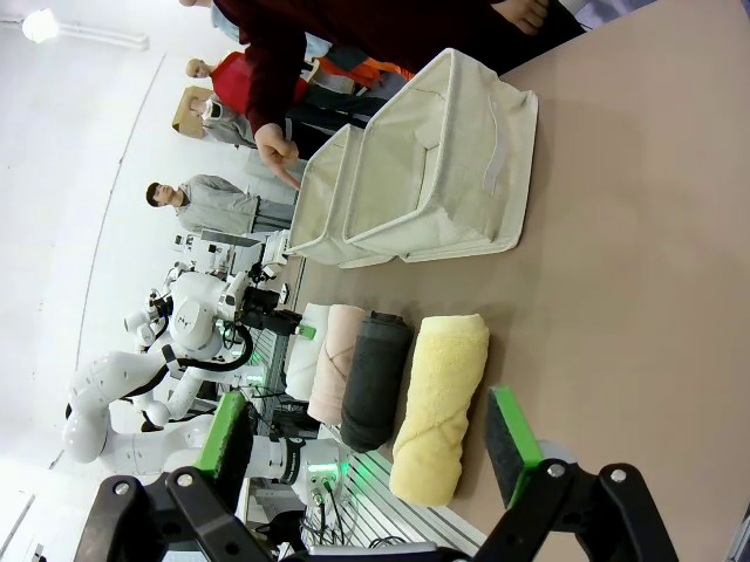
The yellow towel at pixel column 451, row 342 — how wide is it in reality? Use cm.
7cm
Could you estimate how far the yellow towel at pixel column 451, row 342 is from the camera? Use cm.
45cm
